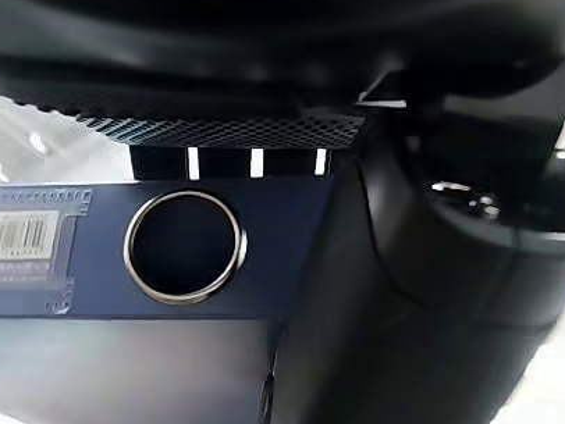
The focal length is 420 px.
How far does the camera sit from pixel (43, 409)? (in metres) 0.112
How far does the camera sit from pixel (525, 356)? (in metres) 0.066
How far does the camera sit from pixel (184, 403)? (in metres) 0.106
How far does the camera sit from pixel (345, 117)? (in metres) 0.075
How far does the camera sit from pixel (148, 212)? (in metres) 0.107
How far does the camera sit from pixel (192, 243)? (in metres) 0.105
